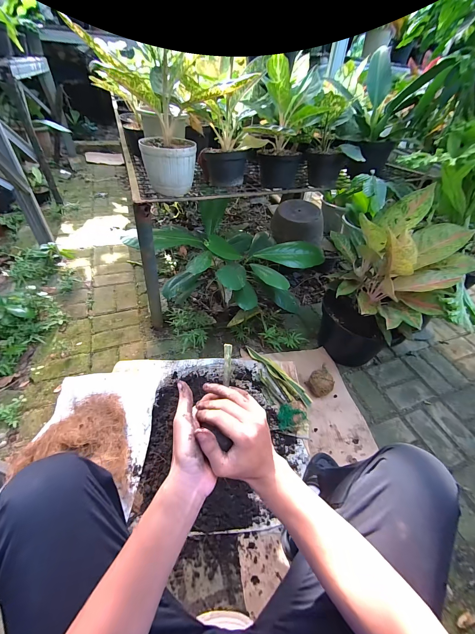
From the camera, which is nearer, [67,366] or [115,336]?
[67,366]

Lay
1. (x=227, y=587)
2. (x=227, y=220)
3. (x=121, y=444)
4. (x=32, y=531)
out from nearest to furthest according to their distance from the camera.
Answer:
(x=32, y=531)
(x=227, y=587)
(x=121, y=444)
(x=227, y=220)

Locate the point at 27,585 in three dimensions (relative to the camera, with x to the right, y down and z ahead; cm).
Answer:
(-23.5, 30.0, 29.0)

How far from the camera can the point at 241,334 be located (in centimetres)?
114.3

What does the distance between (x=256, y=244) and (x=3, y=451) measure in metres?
1.12

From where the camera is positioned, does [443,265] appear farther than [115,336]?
No

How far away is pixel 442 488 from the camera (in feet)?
1.11

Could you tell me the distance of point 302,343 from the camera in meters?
1.14

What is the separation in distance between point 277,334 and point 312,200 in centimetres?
153.9

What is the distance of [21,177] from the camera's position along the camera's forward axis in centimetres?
114.8

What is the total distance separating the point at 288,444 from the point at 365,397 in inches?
14.73

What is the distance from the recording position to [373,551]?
31.7cm

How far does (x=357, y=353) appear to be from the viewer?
1.04m

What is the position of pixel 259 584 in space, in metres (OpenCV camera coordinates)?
(0.053, 0.643, 0.623)

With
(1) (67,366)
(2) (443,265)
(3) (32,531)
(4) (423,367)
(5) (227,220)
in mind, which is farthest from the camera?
(5) (227,220)

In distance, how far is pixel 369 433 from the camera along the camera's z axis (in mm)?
894

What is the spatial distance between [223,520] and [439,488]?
0.57 meters

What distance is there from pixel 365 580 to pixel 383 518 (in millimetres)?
76

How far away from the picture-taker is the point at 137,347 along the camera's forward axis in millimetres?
1094

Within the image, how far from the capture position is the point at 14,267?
1.36m

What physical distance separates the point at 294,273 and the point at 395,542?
1376 millimetres

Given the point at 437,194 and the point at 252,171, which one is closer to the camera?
the point at 252,171

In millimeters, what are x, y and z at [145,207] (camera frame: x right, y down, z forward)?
(-259, -308, 730)
